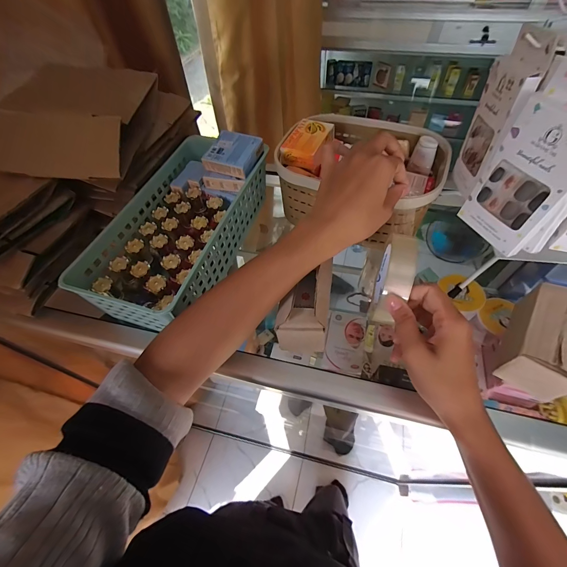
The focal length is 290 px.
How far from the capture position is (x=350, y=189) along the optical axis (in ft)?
0.851

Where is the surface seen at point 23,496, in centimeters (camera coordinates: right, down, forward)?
(-15.8, 12.9, 17.4)

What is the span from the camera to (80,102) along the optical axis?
46.5 cm

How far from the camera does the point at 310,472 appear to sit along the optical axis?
113.1 cm

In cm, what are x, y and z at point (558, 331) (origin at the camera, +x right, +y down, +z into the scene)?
(25.5, 4.4, 26.7)

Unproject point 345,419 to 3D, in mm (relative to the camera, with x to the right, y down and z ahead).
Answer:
(254, 560, 1178)

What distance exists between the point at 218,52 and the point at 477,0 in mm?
1219

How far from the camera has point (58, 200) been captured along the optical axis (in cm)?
38.0

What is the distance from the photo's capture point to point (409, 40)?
4.180 ft

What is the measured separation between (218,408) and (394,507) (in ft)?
2.535

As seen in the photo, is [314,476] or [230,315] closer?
[230,315]

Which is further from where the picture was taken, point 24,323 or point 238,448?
point 238,448

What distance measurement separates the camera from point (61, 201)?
1.257ft

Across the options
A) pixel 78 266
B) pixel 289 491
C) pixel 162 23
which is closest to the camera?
pixel 78 266

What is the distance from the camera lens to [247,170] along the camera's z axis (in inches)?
15.17

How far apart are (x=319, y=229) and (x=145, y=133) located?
0.322 meters

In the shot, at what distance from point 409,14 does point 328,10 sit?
0.351 m

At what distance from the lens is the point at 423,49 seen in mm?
1259

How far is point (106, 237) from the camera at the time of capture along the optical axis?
1.120ft

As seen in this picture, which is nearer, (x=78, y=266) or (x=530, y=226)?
(x=530, y=226)

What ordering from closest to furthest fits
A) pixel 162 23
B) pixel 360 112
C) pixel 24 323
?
pixel 24 323, pixel 162 23, pixel 360 112

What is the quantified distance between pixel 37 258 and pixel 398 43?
1.640m

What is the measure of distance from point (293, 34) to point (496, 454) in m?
1.286
